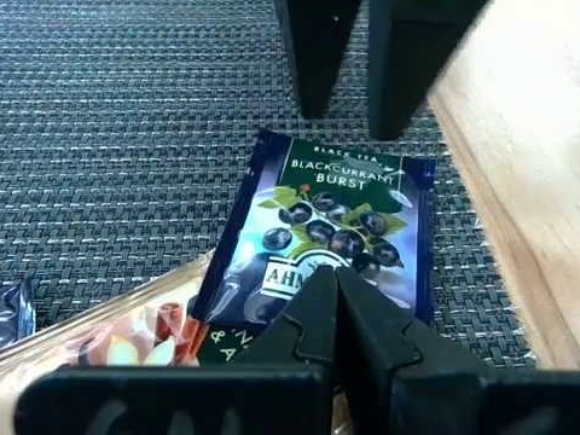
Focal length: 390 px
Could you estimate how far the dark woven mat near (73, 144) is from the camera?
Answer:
approximately 21.3 centimeters
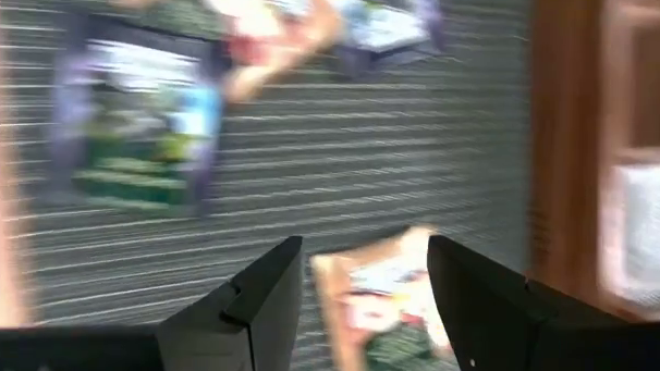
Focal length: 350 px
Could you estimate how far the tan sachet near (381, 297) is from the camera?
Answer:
approximately 18.4 centimeters
